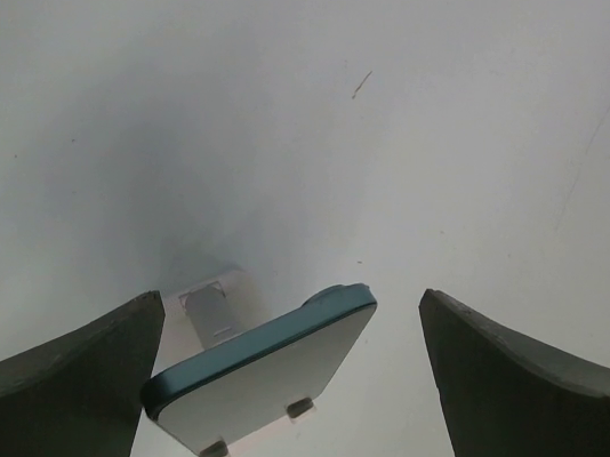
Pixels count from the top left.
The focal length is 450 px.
From where the camera sits, does the white stand at <211, 309> lie nearer than point <471, 177>?
yep
Checking: how far is the phone at <269, 367> from my camera right now? Roughly is fine.
~129 mm
Work out how far point <154, 381> is from the camera's viewpoint. Roughly is fine.
~108 mm
Report the depth value at point <167, 10>. Roughly is fine.
~272 mm
So how far is the white stand at <211, 309> from the phone at <269, 367>? Roughly is fine.
~140 mm
Quick check: how far is point <342, 103> from point <601, 218>? Roughly is fine.
~259 mm
Can you tell if point <601, 218> is more than 800 mm away from the camera?
nope
How far are point <154, 381> and point <243, 138> from each other? Roughly is fine.
~201 mm
